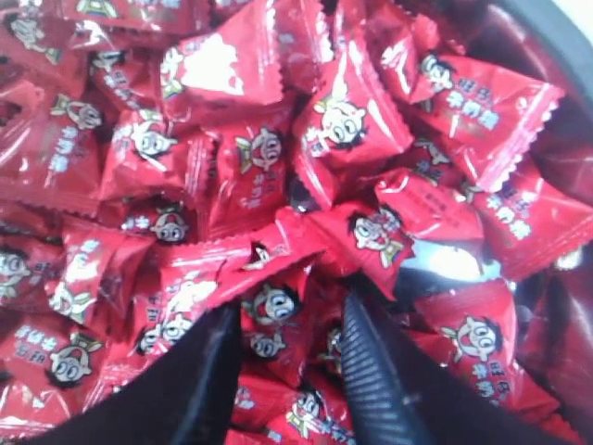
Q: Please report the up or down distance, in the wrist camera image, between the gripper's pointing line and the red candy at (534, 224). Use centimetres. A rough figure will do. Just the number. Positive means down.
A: -2
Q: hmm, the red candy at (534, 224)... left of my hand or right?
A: right
